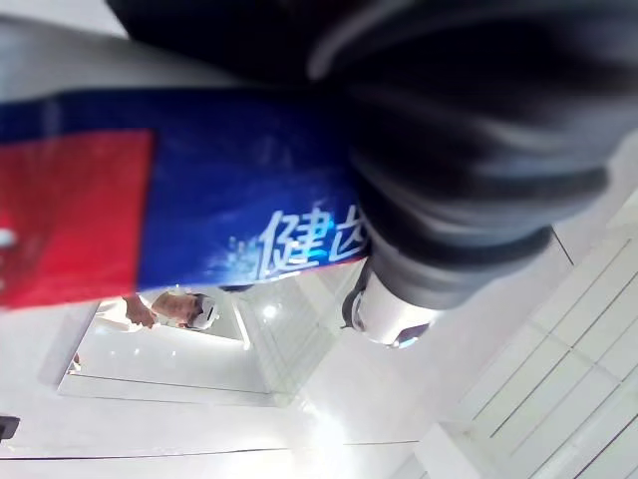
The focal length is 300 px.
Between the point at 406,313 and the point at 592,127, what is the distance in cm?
10.5

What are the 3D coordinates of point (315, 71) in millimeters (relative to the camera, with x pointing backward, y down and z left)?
(-77, -45, 3)

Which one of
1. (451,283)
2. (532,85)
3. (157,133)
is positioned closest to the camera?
(532,85)

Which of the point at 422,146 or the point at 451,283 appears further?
the point at 451,283

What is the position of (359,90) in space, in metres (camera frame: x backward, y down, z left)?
(-0.077, -0.041, -0.008)

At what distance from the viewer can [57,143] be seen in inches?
2.87

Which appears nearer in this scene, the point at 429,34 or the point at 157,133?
the point at 429,34

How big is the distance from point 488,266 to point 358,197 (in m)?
0.06

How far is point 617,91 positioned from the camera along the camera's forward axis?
0.202 feet

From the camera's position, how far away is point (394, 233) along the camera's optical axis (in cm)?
10.4

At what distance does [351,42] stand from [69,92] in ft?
0.21

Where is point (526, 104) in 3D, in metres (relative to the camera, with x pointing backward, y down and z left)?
(-0.065, -0.031, -0.043)

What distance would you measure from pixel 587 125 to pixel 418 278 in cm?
7.1

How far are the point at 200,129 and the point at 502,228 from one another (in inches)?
3.71

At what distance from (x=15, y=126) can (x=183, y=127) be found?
3.5cm

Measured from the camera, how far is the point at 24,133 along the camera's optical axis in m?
0.07

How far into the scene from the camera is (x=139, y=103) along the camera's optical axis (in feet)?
0.25

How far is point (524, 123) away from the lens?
2.65 inches

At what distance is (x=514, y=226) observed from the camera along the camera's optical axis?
92 millimetres

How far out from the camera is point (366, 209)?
4.15 inches

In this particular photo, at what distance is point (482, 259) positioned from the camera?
0.11 metres

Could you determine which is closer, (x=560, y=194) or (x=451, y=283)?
(x=560, y=194)

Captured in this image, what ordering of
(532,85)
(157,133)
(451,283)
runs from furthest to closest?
(451,283), (157,133), (532,85)
